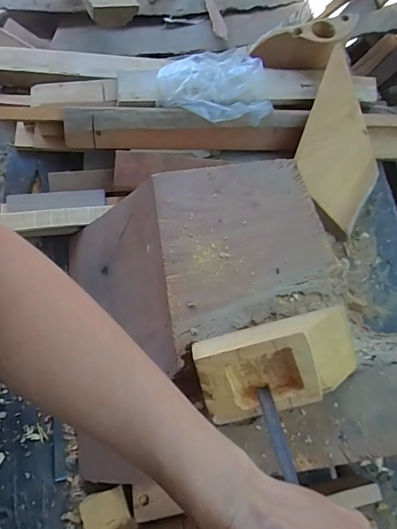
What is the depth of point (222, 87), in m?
0.558
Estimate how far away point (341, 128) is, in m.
0.580
